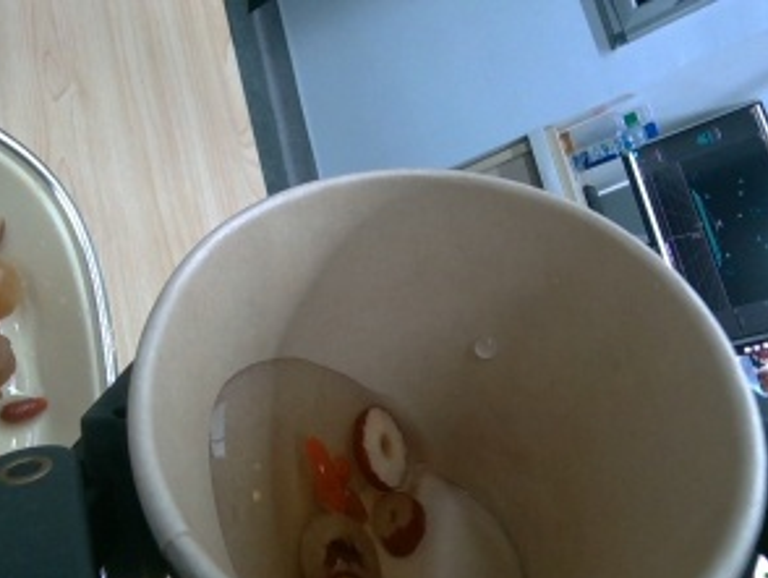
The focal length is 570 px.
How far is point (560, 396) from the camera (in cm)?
10.5
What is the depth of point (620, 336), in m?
0.091
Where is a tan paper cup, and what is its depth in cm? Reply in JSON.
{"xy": [440, 286], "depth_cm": 11.4}
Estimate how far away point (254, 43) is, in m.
1.727
